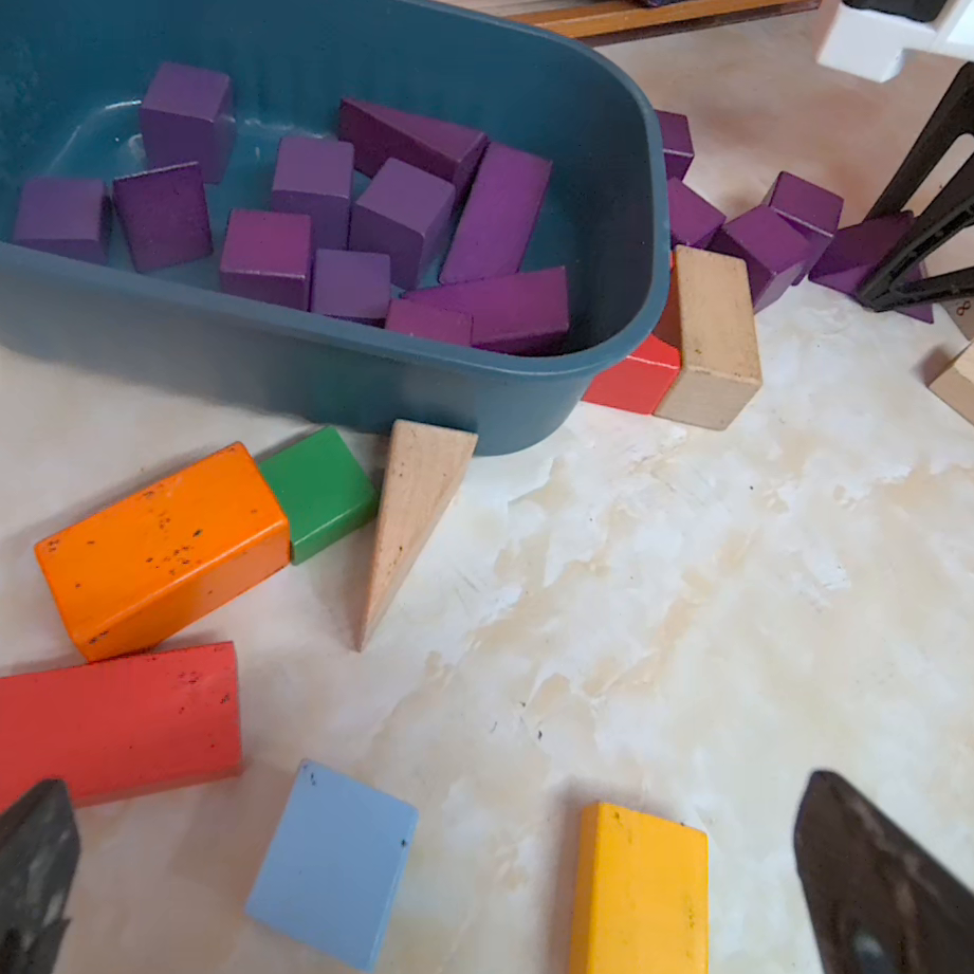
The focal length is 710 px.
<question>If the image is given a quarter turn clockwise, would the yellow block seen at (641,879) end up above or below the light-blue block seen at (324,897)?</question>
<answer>below</answer>
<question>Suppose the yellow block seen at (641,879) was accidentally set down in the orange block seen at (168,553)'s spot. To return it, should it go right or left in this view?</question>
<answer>right</answer>
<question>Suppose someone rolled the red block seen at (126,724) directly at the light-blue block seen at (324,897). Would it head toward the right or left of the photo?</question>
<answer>right</answer>
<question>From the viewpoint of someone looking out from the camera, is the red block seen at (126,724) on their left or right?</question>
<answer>left</answer>
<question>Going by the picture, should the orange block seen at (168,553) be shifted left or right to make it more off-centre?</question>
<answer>left</answer>
